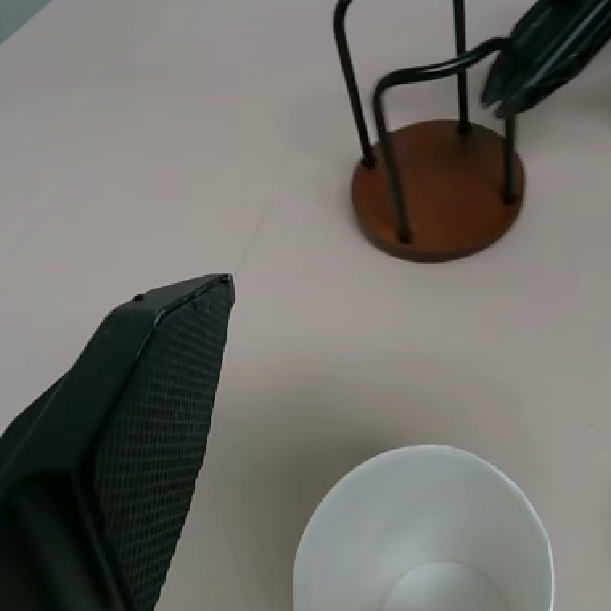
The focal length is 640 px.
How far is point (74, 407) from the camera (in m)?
0.063
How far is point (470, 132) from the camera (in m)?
0.418
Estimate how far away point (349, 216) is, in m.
0.396
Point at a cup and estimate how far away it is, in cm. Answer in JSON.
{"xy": [426, 541], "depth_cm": 24.7}
